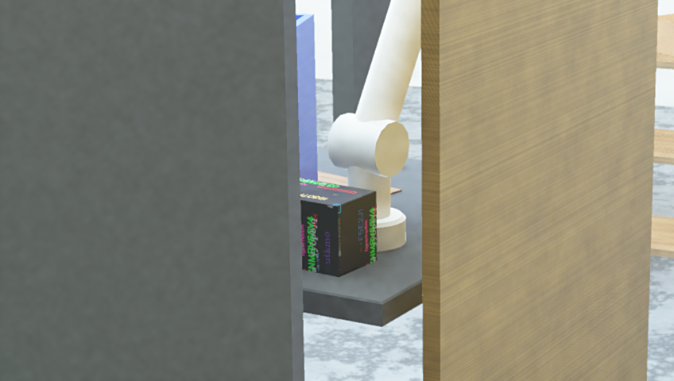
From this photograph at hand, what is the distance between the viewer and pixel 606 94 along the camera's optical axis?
2004 mm

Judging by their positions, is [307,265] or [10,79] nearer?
[10,79]

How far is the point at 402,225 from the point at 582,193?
0.215 m

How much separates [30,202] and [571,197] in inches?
23.93

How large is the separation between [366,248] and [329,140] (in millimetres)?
133

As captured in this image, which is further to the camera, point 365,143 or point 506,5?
point 365,143

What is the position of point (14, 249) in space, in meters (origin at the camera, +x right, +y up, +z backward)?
(-0.324, -0.060, -1.758)

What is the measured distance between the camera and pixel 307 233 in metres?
1.851

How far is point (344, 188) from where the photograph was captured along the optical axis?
1884 millimetres

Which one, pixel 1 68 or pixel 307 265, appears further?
pixel 307 265

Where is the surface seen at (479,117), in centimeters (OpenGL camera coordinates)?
(14.2, 7.2, -173.4)

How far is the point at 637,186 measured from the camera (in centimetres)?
212.3

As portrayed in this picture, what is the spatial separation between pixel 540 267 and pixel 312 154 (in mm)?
370

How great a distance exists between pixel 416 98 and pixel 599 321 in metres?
3.729

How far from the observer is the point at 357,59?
13.262 ft

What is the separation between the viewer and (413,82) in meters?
5.961

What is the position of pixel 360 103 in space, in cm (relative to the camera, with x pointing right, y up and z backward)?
(2.6, 9.6, -192.1)

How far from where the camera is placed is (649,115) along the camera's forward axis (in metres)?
2.130

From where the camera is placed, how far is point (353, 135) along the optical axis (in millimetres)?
1900

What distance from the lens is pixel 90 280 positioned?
1.714 metres

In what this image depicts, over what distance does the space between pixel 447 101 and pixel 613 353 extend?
0.582 meters
